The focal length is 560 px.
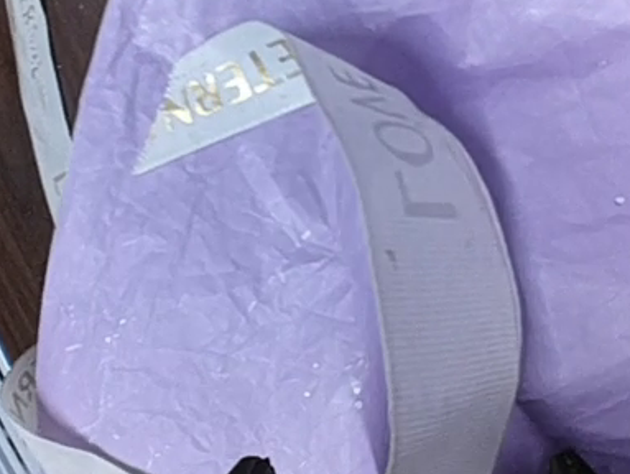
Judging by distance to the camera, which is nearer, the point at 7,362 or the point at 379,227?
the point at 379,227

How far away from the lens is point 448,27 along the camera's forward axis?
10.9 cm

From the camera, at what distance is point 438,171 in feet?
0.306

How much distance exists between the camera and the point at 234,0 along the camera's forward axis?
0.438 ft

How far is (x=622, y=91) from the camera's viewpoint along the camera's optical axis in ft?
0.295

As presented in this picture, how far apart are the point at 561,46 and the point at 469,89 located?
21 millimetres

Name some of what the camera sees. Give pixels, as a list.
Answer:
- ribbon [433,288]

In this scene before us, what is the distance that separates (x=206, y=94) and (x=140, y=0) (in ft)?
0.116

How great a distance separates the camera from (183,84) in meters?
0.141

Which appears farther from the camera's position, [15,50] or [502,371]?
[15,50]

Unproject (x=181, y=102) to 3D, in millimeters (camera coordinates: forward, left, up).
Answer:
(142, 36, 34)

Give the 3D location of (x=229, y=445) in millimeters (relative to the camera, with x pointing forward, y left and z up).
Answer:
(139, 23, -54)

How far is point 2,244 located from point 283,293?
0.588 feet

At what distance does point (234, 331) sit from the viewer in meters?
0.141

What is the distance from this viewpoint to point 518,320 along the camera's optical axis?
0.311 ft

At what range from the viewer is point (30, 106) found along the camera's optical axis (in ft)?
0.720

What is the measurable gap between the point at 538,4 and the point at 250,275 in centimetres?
9.1

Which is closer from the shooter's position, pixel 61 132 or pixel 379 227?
pixel 379 227
